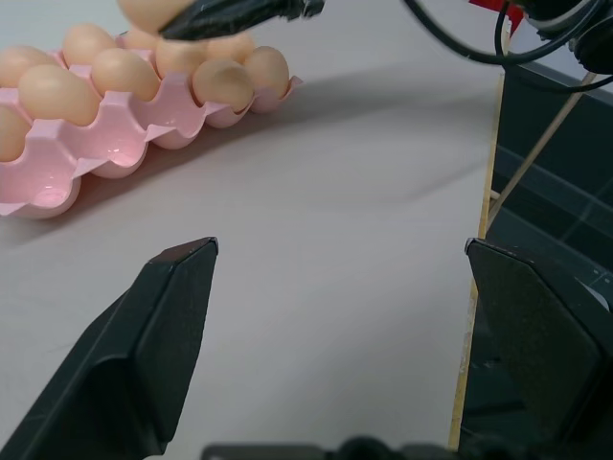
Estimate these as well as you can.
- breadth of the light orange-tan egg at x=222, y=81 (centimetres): 4.4
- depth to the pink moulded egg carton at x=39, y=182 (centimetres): 21.6
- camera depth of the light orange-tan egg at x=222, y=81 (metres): 0.259
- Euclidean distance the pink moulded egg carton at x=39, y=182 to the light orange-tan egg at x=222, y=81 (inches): 5.1
